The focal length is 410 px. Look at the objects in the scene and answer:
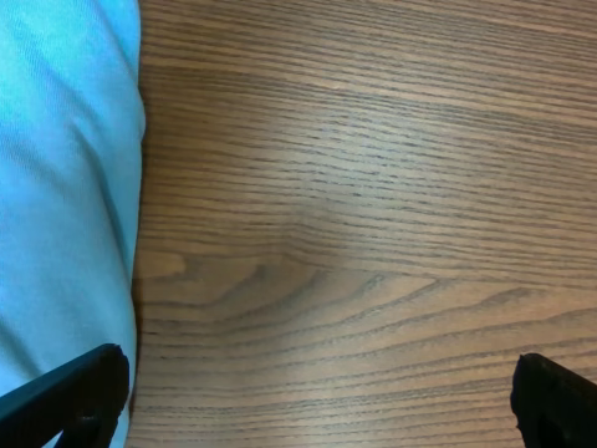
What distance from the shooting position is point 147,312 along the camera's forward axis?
206mm

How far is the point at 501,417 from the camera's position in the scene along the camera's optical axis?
23.0cm

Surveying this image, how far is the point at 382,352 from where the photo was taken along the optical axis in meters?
0.22

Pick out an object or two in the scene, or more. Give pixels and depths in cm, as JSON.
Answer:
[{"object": "blue cloth", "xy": [25, 187], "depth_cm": 18.0}]

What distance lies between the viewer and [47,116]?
0.17m

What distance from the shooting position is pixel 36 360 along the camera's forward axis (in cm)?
19.2

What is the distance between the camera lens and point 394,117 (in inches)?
7.81

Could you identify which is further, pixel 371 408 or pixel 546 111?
pixel 371 408

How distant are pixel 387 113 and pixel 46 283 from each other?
0.582 feet

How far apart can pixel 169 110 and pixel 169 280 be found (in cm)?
8.2

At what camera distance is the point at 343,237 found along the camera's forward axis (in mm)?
206

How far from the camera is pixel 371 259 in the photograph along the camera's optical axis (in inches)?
8.23

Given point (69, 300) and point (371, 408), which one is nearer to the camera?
point (69, 300)

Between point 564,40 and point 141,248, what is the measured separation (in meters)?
0.24

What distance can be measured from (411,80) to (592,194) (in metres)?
0.12

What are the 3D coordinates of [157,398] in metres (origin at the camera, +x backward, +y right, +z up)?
(-0.214, -0.073, -0.091)

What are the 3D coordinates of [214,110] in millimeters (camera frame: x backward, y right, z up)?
(-193, -39, 54)
